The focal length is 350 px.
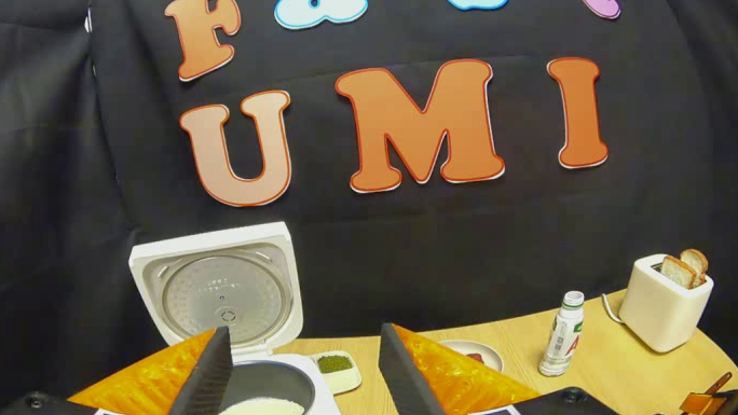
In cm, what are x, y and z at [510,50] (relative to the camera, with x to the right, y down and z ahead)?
(33.6, -38.3, 65.1)

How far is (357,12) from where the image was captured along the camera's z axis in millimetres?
689

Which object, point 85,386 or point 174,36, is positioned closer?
point 85,386

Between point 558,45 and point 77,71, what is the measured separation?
4.382 feet

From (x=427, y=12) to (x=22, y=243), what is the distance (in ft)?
3.708

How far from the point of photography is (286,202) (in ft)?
2.694

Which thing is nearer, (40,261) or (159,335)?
(40,261)

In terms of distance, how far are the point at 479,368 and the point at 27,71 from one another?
1123mm

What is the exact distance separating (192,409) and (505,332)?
80.5cm

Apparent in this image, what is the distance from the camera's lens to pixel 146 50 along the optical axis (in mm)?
775

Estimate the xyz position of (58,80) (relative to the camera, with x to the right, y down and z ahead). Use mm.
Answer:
(-866, -421, 623)

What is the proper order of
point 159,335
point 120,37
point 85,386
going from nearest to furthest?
point 85,386 < point 120,37 < point 159,335

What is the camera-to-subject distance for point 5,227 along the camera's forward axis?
0.442m

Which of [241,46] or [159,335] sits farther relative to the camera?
[159,335]

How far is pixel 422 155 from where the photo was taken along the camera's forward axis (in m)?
0.738

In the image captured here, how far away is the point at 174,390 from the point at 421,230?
72.0 cm

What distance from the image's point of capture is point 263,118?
2.566 ft

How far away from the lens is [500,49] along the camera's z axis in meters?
0.655

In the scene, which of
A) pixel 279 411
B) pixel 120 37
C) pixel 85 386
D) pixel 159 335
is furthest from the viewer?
pixel 159 335

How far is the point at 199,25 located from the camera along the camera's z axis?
74.2 centimetres

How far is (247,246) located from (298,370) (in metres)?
0.248

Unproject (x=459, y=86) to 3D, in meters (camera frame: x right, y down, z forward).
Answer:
(0.204, -0.288, 0.687)

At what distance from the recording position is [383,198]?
2.557ft
